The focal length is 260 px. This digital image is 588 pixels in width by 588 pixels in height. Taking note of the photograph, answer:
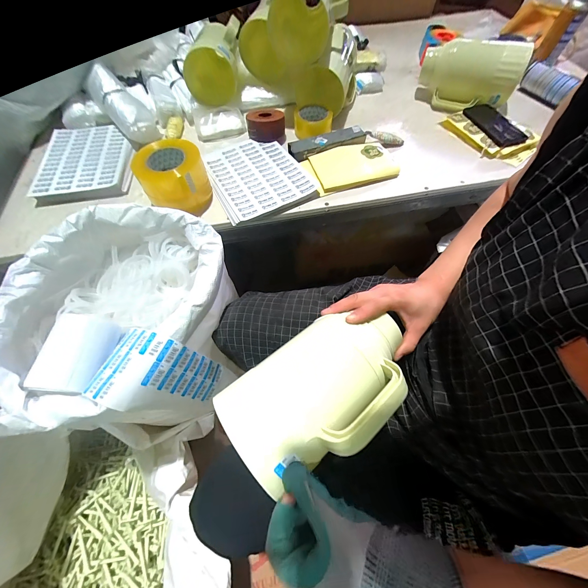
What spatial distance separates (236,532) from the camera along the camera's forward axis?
1.103ft

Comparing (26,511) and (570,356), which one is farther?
(26,511)

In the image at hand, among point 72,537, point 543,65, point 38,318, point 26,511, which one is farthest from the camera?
point 543,65

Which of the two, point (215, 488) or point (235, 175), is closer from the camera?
point (215, 488)

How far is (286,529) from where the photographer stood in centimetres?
23.7

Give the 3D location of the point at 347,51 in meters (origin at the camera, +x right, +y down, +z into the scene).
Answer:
(0.140, -0.636, 0.670)

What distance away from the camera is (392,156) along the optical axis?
0.681m

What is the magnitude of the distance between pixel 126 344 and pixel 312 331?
28.6 cm

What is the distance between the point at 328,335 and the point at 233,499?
265mm

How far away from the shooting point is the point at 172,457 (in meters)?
0.547

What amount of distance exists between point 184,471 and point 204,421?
11.1cm

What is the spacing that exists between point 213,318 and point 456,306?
37.3cm

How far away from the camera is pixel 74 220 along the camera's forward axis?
463mm

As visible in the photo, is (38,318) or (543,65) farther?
(543,65)

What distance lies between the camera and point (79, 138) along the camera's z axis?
0.706 metres

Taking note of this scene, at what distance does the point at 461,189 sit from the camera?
1.996ft

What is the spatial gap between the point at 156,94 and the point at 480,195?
0.942 m

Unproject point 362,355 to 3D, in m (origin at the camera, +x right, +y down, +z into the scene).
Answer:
(0.085, 0.077, 0.320)

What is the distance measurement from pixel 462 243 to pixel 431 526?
39.5 cm

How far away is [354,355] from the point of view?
0.322 meters

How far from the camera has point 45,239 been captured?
0.449m

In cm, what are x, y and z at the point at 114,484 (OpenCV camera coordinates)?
(-49.5, 52.6, 70.5)

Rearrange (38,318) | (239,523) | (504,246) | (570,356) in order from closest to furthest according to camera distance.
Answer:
(570,356) → (504,246) → (239,523) → (38,318)
